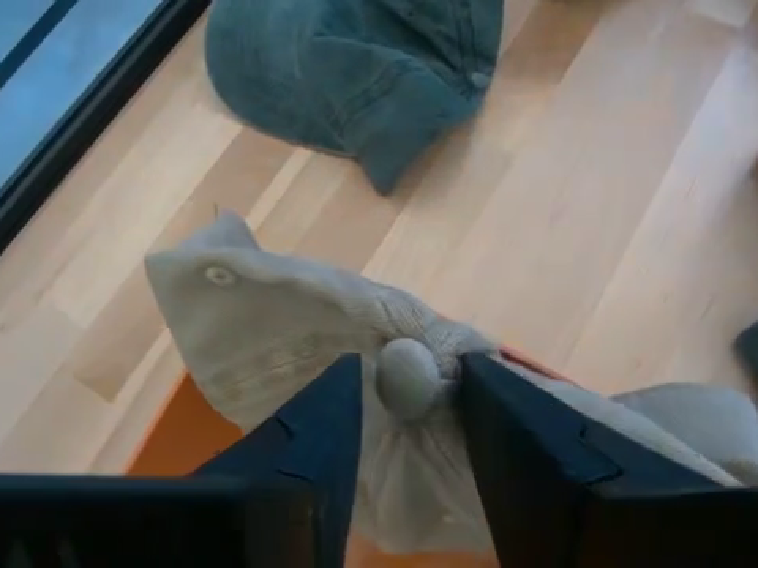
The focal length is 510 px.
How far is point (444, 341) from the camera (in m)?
0.115
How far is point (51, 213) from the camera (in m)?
0.380
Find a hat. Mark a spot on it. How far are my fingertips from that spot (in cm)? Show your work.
Where the fingertips would meet: at (397, 378), depth: about 11.0 cm
Hat: at (354, 76), depth: about 33.0 cm
Forward = object depth - fingertip depth = 33.0 - 11.0 = 22.0 cm
Right of the fingertips: about -0.7 cm
Down from the fingertips: about -15.7 cm
Straight-line distance = sqrt(forward^2 + right^2 + down^2) = sqrt(22.0^2 + (-0.7)^2 + (-15.7)^2) = 27.0 cm
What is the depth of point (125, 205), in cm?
37.8
